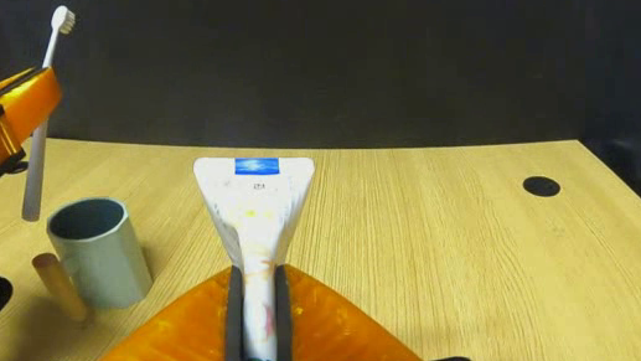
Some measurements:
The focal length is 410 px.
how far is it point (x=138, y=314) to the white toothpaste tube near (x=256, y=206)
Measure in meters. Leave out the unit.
0.236
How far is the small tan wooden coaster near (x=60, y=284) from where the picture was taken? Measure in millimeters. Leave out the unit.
256
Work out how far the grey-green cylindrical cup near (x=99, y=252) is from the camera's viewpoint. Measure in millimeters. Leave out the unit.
270
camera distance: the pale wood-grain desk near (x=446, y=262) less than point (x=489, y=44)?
Yes.
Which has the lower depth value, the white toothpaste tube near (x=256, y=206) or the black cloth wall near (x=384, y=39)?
white toothpaste tube
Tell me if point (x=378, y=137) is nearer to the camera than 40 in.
Yes.
